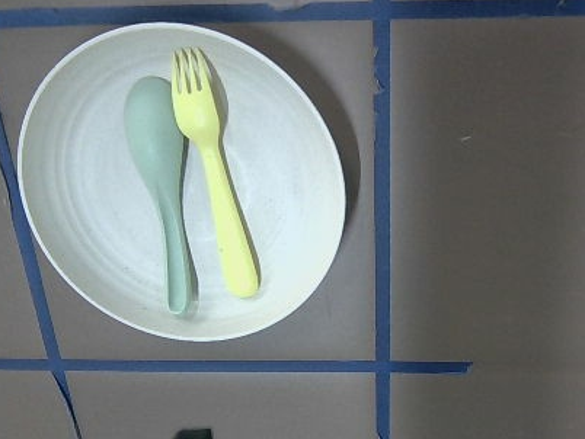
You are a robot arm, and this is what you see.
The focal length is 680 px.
Query: With the wrist camera held in place, toward which side should the fork near (192, 96) be moved to centre it horizontally in the image?
Result: Right
Query: In relation to the plate near (89, 211), is the fork near (192, 96) right or left in the image?
Result: Right
Query: if the fingers only open to 10 cm, is the plate near (89, 211) too wide for them?
Result: Yep
Query: vertically in the picture, does the plate near (89, 211) go down or up to reach the fork near (192, 96)?
Result: Up
